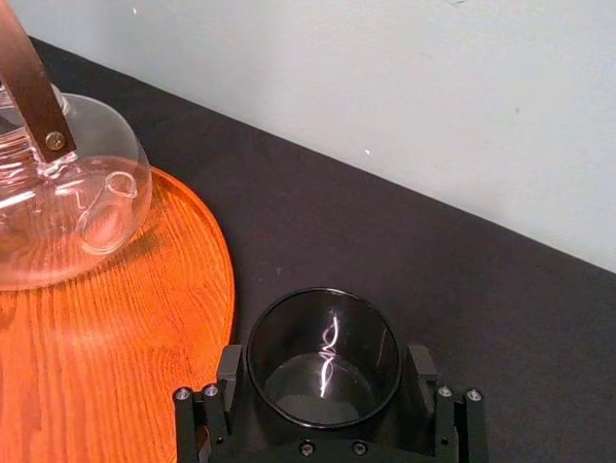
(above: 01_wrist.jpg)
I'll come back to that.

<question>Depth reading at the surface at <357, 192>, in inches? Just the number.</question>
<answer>13.5</answer>
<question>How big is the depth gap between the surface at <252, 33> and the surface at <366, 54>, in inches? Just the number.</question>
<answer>2.0</answer>
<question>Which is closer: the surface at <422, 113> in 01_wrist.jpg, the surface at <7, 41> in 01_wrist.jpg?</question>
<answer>surface at <7, 41> in 01_wrist.jpg</answer>
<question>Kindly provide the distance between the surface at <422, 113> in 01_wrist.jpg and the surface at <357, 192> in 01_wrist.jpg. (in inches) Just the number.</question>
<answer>3.2</answer>
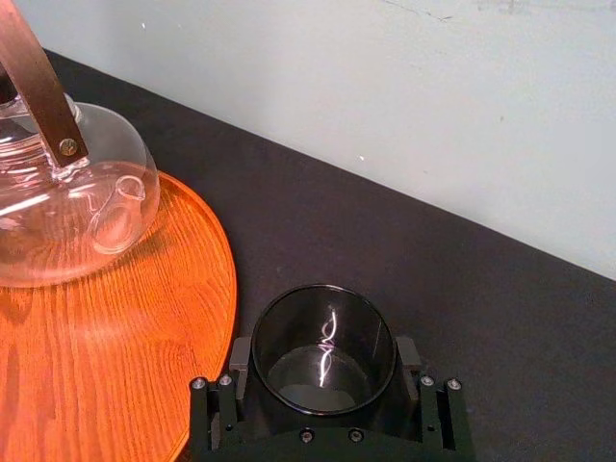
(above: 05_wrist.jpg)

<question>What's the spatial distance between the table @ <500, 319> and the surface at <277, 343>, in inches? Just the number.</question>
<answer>6.0</answer>
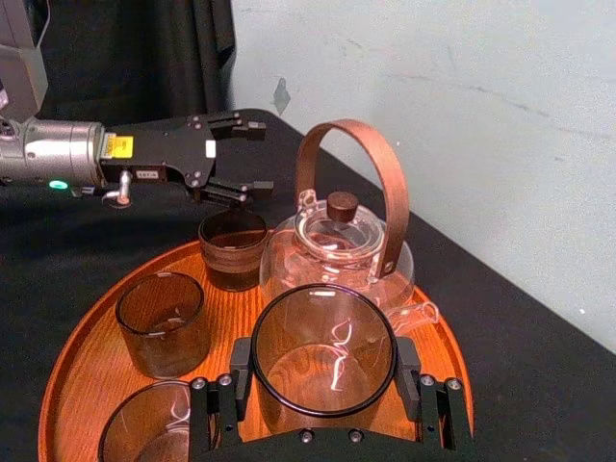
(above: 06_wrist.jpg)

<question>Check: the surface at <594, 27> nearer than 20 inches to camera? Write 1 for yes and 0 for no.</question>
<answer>1</answer>
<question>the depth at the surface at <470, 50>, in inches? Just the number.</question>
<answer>16.0</answer>
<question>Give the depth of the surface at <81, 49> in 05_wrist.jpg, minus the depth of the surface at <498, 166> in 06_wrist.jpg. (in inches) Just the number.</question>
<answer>4.7</answer>
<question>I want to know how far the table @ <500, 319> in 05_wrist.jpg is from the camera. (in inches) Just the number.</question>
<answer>9.9</answer>
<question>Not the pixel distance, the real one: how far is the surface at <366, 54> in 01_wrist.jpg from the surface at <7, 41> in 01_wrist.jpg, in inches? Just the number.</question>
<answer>8.7</answer>
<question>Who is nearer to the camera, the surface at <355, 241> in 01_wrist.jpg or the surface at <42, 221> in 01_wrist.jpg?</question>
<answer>surface at <42, 221> in 01_wrist.jpg</answer>
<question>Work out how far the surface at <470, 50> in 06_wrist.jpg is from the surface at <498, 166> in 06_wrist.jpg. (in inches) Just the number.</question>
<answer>5.1</answer>
